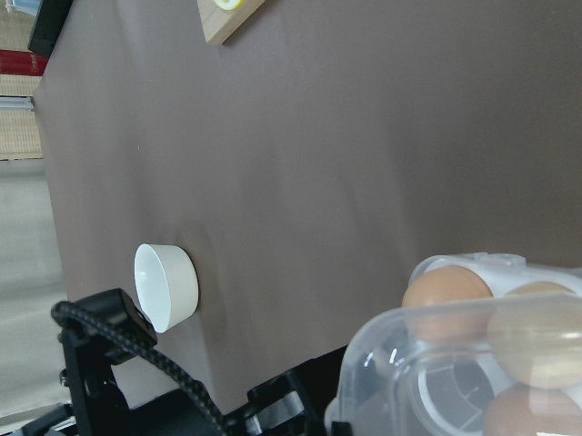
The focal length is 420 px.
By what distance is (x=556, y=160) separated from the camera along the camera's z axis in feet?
0.689

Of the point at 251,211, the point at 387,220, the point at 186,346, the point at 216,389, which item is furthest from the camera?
the point at 186,346

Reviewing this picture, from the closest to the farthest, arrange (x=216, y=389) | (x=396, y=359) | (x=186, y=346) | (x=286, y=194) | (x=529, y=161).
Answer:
1. (x=396, y=359)
2. (x=529, y=161)
3. (x=286, y=194)
4. (x=216, y=389)
5. (x=186, y=346)

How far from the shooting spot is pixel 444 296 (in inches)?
8.17

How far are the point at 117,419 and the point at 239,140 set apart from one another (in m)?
0.281

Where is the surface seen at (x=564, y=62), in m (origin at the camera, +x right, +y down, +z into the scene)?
(0.131, -0.074, 0.201)

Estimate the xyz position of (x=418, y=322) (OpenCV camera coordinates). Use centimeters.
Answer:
(6.0, 5.0, 20.0)

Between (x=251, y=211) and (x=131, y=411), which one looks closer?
(x=131, y=411)

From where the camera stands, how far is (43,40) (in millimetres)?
935

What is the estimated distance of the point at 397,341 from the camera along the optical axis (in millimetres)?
200

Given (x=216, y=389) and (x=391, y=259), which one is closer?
(x=391, y=259)

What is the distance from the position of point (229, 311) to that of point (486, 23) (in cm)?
38.7

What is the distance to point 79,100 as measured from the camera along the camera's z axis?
0.863m

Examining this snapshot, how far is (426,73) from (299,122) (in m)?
0.122

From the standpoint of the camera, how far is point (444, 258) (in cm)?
23.9

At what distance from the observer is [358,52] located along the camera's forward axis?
0.970 ft

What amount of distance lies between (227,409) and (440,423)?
39.8 cm

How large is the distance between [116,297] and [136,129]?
0.473 meters

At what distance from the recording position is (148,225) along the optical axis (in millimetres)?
661

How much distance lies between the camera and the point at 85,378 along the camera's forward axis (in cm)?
21.7

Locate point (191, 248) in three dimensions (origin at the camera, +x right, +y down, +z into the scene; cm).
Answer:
(-13.2, 4.2, 55.2)

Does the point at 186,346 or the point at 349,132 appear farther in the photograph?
the point at 186,346

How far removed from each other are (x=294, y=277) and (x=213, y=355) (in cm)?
22.5
